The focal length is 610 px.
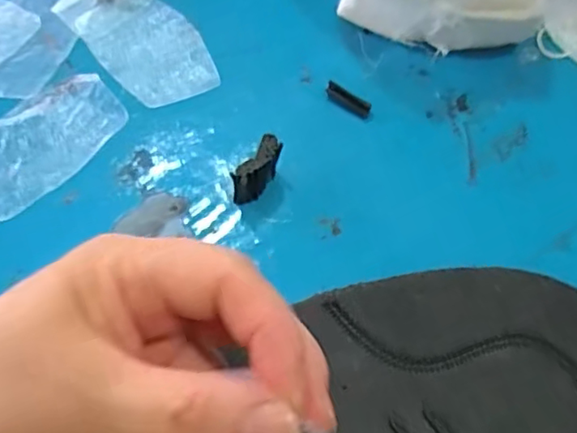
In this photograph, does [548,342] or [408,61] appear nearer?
[548,342]

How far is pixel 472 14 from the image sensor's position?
307 mm

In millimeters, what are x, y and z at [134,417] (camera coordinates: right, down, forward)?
(-39, 51, 156)

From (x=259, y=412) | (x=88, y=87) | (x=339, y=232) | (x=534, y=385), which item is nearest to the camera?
(x=259, y=412)

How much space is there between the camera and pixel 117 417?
15.6 centimetres

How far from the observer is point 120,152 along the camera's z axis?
31.0 cm

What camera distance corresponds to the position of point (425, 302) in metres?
0.26

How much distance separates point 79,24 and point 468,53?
0.726ft

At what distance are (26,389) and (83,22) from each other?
25.6cm

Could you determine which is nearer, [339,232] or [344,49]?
[339,232]

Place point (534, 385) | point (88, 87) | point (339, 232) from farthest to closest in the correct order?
point (88, 87)
point (339, 232)
point (534, 385)

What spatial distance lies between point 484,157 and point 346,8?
0.398 feet

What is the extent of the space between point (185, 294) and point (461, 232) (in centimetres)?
15.5

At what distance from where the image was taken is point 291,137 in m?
0.31

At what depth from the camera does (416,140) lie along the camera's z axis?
0.31 meters

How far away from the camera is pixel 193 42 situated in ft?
1.14

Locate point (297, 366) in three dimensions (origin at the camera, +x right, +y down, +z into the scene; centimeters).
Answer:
(0.2, 4.1, 16.7)

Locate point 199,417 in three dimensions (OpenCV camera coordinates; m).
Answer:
(-0.023, 0.051, 0.157)

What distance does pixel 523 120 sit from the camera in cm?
31.9

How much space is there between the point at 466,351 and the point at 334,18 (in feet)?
0.68

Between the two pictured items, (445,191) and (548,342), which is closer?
(548,342)

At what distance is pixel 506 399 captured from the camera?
0.24 metres

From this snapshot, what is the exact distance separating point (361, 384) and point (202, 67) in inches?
7.62
